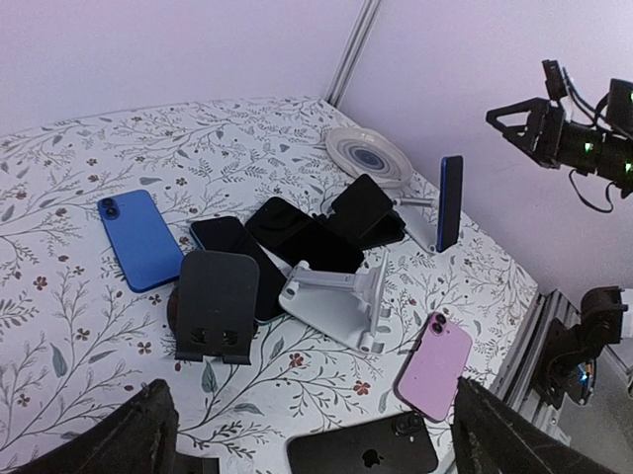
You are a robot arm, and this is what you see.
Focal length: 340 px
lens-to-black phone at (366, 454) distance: 0.260m
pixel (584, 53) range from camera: 0.425m
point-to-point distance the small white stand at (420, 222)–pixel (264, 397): 0.402m
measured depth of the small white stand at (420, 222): 0.563m
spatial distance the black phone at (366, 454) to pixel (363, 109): 0.785m
